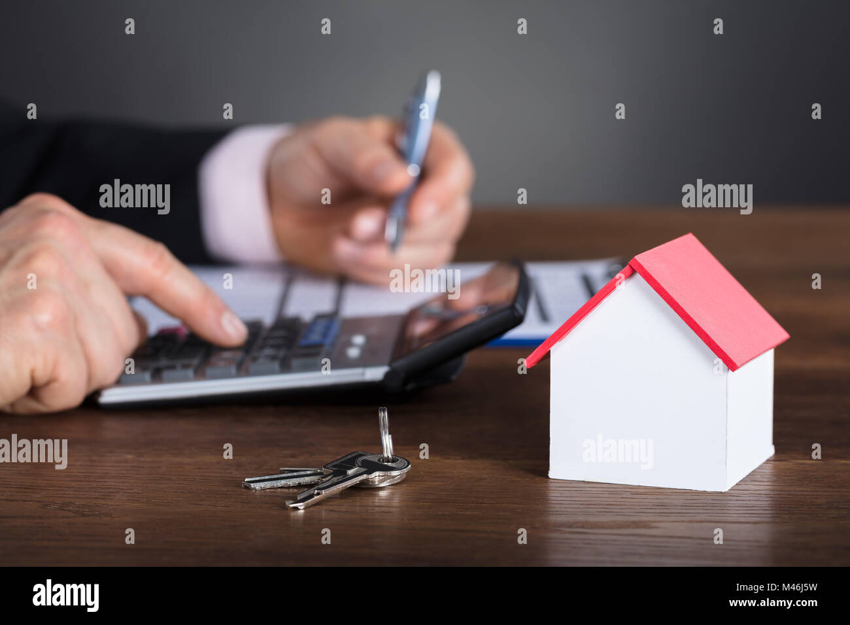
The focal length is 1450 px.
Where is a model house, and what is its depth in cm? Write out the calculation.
Location: (663, 376)
Edge pixels: (597, 478), (728, 272)
Size in pixels = √((728 − 597)² + (478 − 272)²) = 244 px
Physical size ≈ 8.2 cm
Distance = focal length × physical size / size in pixels = 1450 × 8.2 / 244 = 48.7 cm
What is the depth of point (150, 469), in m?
0.510
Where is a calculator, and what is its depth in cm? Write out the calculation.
Location: (330, 350)
Edge pixels: (95, 397), (524, 312)
Size in pixels = √((524 − 95)² + (397 − 312)²) = 437 px
Physical size ≈ 17.3 cm
Distance = focal length × physical size / size in pixels = 1450 × 17.3 / 437 = 57.4 cm
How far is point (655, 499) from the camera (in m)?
0.482
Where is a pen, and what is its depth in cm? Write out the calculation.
Location: (412, 150)
Edge pixels: (391, 250), (433, 70)
Size in pixels = √((433 − 391)² + (250 − 70)²) = 185 px
Physical size ≈ 10.3 cm
Distance = focal length × physical size / size in pixels = 1450 × 10.3 / 185 = 80.7 cm
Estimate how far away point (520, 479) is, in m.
0.498
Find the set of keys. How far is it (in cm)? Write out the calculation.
Location: (340, 472)
Edge pixels: (242, 485), (408, 461)
Size in pixels = √((408 − 242)² + (485 − 461)²) = 168 px
Physical size ≈ 5.7 cm
Distance = focal length × physical size / size in pixels = 1450 × 5.7 / 168 = 49.2 cm
